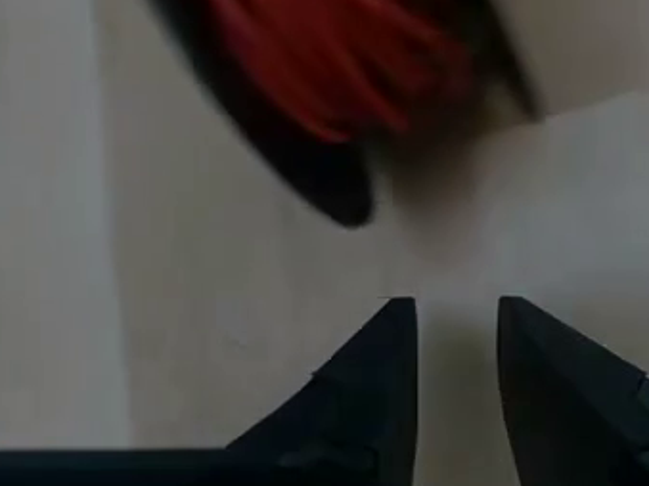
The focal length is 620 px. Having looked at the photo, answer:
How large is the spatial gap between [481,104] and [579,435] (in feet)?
0.238

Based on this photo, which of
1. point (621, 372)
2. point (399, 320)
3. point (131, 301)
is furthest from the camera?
point (131, 301)

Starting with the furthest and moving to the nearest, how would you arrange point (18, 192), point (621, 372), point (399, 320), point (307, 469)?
point (18, 192), point (399, 320), point (621, 372), point (307, 469)

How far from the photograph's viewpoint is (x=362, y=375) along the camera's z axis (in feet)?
0.245

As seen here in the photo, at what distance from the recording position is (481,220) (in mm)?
117

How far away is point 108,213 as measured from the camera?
156 millimetres

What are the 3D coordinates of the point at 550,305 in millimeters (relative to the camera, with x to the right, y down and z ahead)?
(41, 11, 110)

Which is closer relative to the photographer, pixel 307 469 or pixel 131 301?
pixel 307 469

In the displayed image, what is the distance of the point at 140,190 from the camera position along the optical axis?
15.3cm

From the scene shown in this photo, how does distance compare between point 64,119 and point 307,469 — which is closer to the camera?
point 307,469

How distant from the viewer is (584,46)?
0.114 m

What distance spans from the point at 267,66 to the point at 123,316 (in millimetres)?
83

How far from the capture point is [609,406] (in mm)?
64

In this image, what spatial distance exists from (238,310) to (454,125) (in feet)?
0.197

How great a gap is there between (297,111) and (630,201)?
0.204ft

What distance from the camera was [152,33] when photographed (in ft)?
0.522

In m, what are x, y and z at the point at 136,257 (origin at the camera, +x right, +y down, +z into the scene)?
(-0.043, 0.003, 0.150)

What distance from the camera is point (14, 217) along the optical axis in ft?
0.553

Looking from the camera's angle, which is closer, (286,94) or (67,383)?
(286,94)

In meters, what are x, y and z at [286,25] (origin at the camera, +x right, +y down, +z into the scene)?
(-0.005, -0.030, 0.086)

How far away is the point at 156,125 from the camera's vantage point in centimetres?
15.4

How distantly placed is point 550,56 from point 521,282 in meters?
0.045

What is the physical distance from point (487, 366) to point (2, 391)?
4.64 inches
